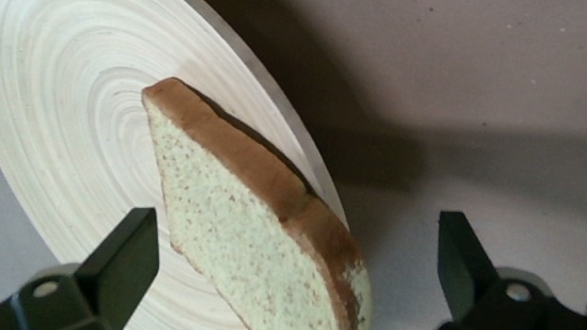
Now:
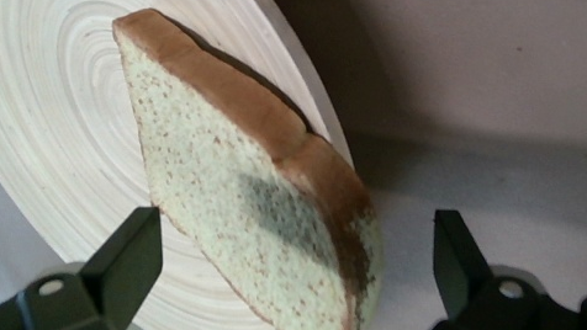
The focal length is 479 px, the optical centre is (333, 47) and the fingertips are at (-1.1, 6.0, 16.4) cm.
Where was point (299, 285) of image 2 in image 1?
[302, 324]
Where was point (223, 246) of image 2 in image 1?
[236, 287]
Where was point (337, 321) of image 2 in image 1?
out of view
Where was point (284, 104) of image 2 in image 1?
[288, 168]
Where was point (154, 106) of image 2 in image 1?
[177, 163]
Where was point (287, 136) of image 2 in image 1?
[291, 198]
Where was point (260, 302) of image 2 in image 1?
out of view
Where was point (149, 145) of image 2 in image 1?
[171, 195]
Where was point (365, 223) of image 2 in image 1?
[355, 273]
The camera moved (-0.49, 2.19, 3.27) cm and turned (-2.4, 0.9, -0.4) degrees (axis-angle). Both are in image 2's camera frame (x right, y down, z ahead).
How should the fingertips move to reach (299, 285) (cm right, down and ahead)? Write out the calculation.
Same point in image 1: (302, 324)
Lens distortion: small
With the camera's turn undone = (302, 324) rotated by (2.4, -0.9, 0.4) degrees = (293, 298)
Shift in y = 298 - 285 = 13 px
Pixels from centre = 298 - 47 = 251 px
Depth = (focal length × move down - pixels from centre × move ahead) / shift = (479 × 2.19 - 251 × 3.27) / 13 = (1049.01 - 820.77) / 13 = 228.24 / 13 = 17.6 cm
Right of the camera = (x - centre x) × depth / focal length = (299 - 333) × 17.6 / 479 = -1.2 cm
Down from the camera = (y - centre y) × depth / focal length = (285 - 47) × 17.6 / 479 = 8.7 cm
Offset = (right, down, depth) - fingertips = (-1.2, 8.7, 17.6) - (-1.1, 6.0, 16.4) = (-0.1, 2.7, 1.2) cm
Between the fingers? no
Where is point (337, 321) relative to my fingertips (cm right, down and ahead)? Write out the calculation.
Same point in image 1: out of view, so can't triangulate
Depth by eye ≈ 15.7 cm
Right of the camera = (x - centre x) × depth / focal length = (337 - 333) × 15.7 / 479 = 0.1 cm
Down from the camera = (y - centre y) × depth / focal length = (321 - 47) × 15.7 / 479 = 9.0 cm
Offset = (right, down, depth) - fingertips = (0.1, 9.0, 15.7) - (-1.1, 6.0, 16.4) = (1.2, 3.0, -0.7) cm
Between the fingers? no
